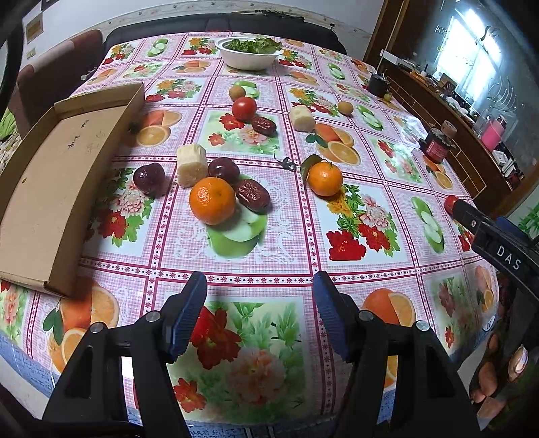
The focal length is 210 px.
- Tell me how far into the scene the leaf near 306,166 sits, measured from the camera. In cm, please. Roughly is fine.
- 19 cm.
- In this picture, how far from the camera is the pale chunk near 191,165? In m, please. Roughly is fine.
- 0.16 m.
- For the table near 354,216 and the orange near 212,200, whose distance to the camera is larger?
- The table.
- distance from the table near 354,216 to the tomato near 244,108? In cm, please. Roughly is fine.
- 18 cm.
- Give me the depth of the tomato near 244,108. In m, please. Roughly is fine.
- 0.24 m.
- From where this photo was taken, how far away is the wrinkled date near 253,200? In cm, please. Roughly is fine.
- 17 cm.
